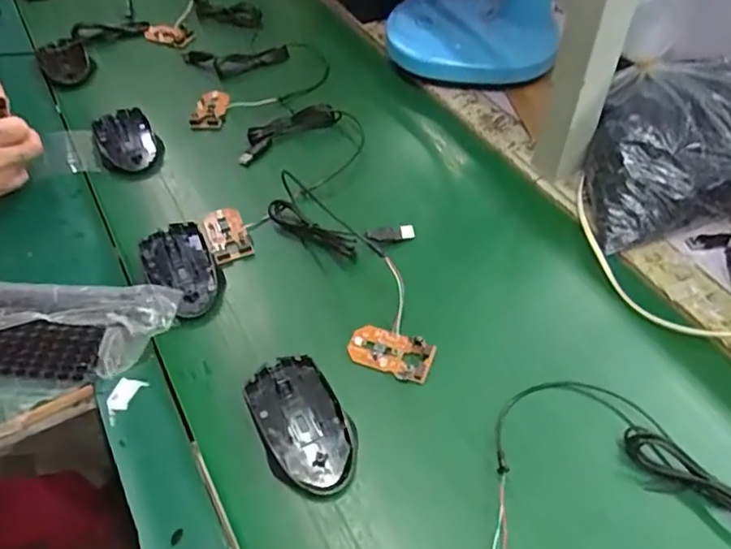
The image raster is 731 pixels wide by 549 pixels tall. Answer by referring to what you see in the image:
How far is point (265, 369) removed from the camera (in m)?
0.476

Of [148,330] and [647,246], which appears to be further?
[647,246]

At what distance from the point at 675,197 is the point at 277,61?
1.710 feet

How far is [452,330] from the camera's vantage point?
0.664m

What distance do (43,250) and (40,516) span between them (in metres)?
0.825

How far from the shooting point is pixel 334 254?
566mm

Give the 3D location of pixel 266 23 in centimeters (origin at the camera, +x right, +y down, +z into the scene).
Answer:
(-15.3, -38.7, 91.3)

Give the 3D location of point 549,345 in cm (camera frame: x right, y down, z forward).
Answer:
(19.2, 7.4, 62.0)

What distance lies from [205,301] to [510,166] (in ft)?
1.178

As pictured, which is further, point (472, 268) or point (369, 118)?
point (369, 118)

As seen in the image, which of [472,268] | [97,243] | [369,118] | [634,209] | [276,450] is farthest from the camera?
[369,118]

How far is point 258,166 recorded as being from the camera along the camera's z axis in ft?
2.173

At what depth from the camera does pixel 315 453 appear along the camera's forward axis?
43.6 centimetres

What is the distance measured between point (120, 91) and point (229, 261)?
37.4 cm

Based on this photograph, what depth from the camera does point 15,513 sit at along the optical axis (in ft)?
3.799

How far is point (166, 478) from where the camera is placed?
0.430 m

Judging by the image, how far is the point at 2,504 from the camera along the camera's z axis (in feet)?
3.774

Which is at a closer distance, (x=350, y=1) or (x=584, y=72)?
(x=584, y=72)

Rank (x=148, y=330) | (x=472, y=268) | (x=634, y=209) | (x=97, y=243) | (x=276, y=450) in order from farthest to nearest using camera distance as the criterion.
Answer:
(x=472, y=268) > (x=97, y=243) > (x=634, y=209) > (x=148, y=330) > (x=276, y=450)

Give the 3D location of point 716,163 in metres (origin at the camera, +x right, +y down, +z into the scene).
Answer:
(0.318, -0.100, 0.536)

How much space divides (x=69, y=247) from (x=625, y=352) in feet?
1.834

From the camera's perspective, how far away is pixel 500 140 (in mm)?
670
